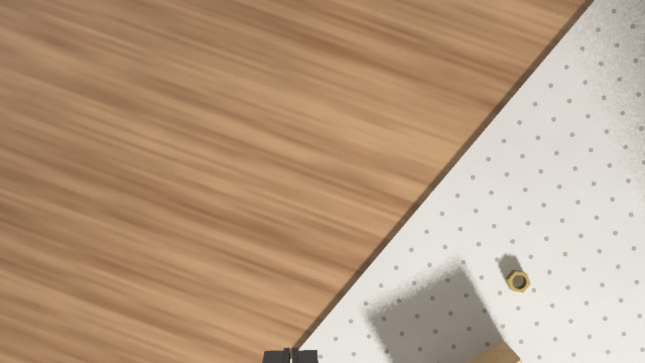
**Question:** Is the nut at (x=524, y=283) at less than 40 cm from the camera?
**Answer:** yes

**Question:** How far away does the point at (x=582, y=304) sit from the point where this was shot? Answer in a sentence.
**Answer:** In camera coordinates, the point at (x=582, y=304) has a depth of 28.0 cm.

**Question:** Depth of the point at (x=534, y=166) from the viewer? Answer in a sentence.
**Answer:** The distance between the lens and the point at (x=534, y=166) is 28.0 cm.

